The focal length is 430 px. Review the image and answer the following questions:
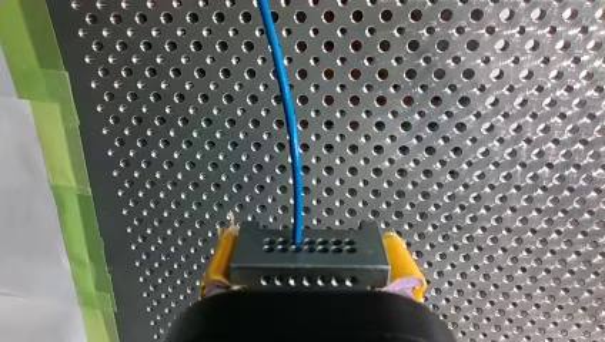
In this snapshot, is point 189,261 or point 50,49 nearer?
point 50,49

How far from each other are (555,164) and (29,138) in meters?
0.444

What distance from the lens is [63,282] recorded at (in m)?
0.465

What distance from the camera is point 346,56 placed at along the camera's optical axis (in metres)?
0.316

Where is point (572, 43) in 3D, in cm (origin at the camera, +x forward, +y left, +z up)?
(29.3, -18.3, 9.5)

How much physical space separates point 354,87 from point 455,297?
0.221 meters

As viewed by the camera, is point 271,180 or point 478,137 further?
point 271,180

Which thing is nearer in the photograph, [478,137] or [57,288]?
[478,137]

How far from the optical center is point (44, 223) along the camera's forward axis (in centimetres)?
43.0

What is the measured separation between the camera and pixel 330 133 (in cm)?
34.5

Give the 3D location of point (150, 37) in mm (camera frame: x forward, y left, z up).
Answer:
(329, 117, 111)

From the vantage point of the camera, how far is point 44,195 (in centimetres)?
41.3

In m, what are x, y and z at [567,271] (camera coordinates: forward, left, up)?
(0.374, -0.228, -0.077)

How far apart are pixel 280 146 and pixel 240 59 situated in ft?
0.253

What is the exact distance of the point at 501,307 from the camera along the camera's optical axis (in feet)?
1.315

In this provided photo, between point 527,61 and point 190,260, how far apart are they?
0.336 meters

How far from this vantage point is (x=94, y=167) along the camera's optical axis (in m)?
0.389

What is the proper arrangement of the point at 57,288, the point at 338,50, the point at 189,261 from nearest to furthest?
the point at 338,50, the point at 189,261, the point at 57,288

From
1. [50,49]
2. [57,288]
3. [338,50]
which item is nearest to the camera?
[338,50]

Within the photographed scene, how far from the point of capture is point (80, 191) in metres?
0.404

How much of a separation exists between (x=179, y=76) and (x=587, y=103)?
306mm

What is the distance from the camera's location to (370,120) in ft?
1.101

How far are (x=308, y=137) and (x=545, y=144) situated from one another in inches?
7.11
